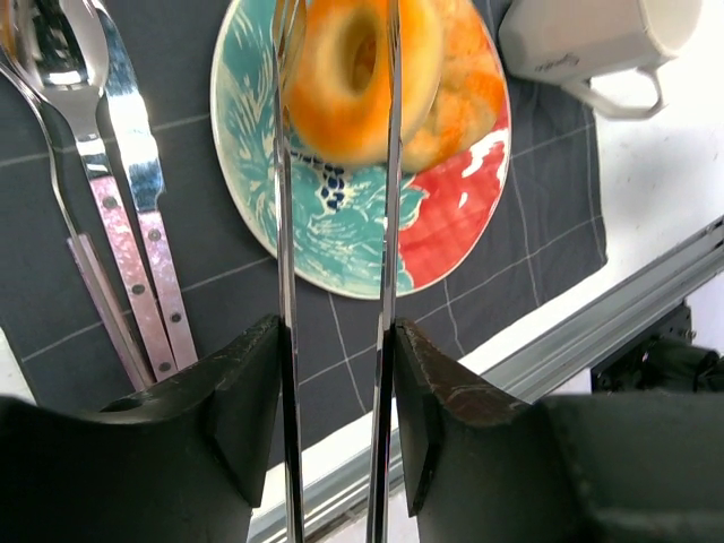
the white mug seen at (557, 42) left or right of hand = right
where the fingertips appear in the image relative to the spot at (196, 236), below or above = below
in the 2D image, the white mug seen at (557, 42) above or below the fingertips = above
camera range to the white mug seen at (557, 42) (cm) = 30.0
